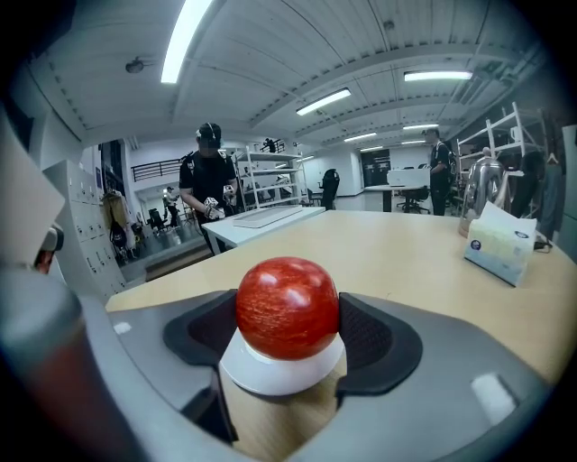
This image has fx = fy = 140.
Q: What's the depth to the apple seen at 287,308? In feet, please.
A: 0.2
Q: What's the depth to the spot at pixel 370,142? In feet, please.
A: 15.1
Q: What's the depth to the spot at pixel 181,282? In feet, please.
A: 0.9
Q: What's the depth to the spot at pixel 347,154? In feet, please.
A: 15.4
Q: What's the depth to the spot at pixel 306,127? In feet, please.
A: 12.7
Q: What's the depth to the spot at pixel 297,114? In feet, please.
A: 9.7
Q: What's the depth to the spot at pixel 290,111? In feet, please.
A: 9.1
